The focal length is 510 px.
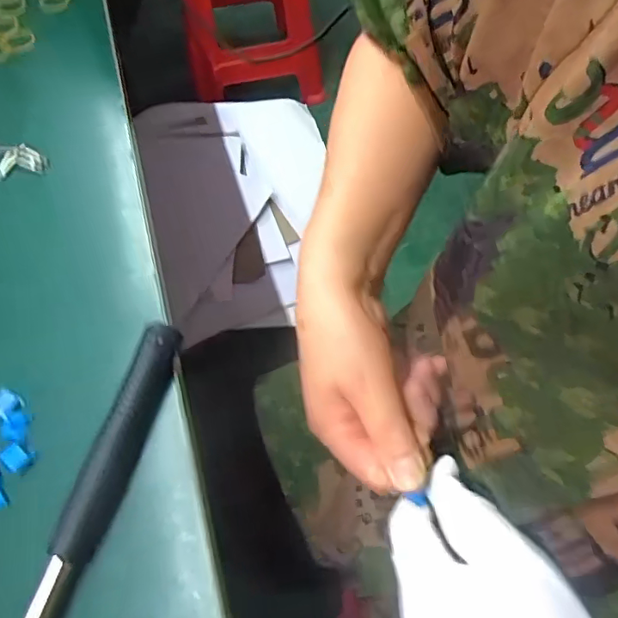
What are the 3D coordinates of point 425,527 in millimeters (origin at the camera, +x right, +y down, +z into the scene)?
(59, 108, 261)

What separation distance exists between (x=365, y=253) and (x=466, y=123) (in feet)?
0.327

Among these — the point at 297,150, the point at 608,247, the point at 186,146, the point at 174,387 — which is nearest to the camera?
the point at 608,247

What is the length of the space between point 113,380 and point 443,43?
11.90 inches

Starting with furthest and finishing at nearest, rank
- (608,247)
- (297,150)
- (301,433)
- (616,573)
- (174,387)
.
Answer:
(297,150) > (301,433) > (174,387) > (616,573) > (608,247)

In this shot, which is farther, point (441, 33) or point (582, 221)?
point (441, 33)

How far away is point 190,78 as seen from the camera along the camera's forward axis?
145.9 cm

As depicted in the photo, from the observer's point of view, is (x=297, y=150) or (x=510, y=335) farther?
(x=297, y=150)

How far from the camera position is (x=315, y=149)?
1203 millimetres

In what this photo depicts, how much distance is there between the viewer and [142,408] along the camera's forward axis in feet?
0.999

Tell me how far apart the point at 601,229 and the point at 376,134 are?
0.190 metres

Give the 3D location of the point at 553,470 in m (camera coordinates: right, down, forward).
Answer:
(0.099, 0.065, 0.208)

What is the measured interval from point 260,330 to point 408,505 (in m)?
0.607

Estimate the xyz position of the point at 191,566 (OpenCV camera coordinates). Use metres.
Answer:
(-0.061, 0.134, 0.277)

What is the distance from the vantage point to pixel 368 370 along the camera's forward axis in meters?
0.286

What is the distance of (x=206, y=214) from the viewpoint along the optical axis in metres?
0.910

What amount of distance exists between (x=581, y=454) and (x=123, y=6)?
4.438ft

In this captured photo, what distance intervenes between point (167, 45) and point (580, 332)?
56.67 inches

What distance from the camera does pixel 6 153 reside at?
0.413 m

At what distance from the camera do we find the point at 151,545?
0.919ft

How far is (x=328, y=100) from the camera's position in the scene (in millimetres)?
1529

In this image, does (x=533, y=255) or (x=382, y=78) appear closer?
(x=533, y=255)

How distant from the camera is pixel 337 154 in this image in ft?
1.134
